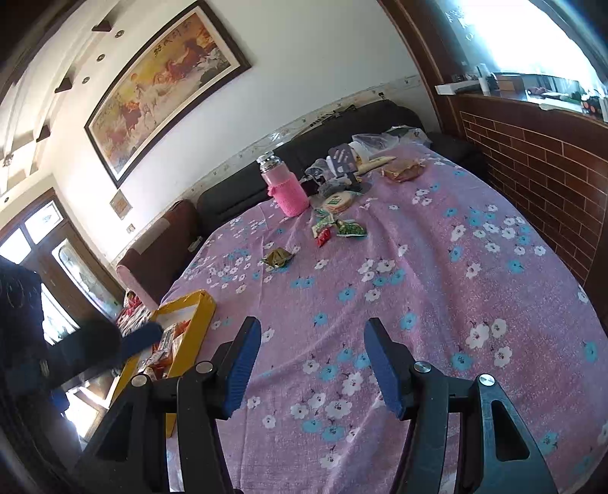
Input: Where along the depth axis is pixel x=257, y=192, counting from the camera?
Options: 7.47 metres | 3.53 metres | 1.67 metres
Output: 1.67 metres
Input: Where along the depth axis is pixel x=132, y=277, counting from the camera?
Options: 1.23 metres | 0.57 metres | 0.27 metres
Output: 1.23 metres
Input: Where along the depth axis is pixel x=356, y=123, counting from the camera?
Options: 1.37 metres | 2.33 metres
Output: 1.37 metres
